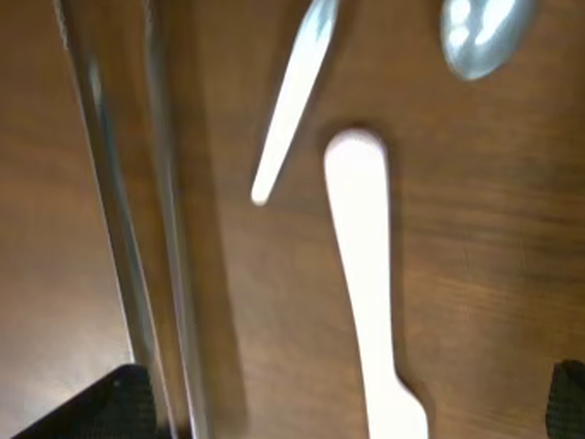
[INFO] straight-line distance the teaspoon at [486, 4] to the knife at [371, 333]: 0.13 m
[INFO] the metal handle at [302, 74] vs the teaspoon at [486, 4] farther: the metal handle
[INFO] distance camera to pixel [314, 170]: 0.21 m
[INFO] Euclidean distance the metal handle at [302, 74] to pixel [239, 220]: 0.06 m
